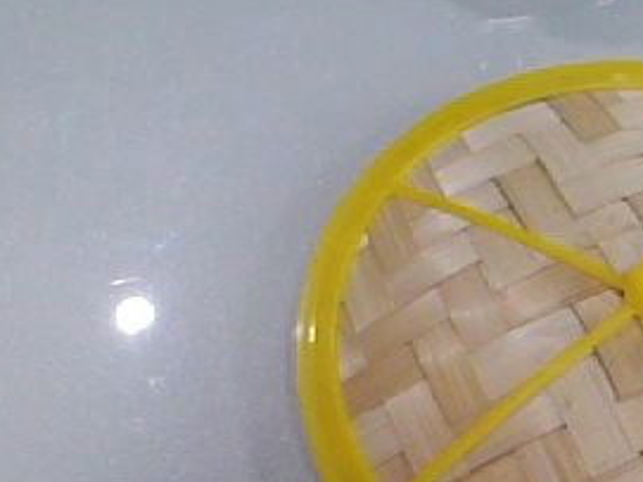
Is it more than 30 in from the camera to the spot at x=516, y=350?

no

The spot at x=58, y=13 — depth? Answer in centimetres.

49.0 cm

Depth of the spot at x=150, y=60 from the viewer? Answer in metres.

0.473 m

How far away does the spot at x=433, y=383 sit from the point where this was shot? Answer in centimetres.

35.5 cm

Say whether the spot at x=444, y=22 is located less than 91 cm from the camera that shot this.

yes

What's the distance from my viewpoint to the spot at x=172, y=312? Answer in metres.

0.410 m

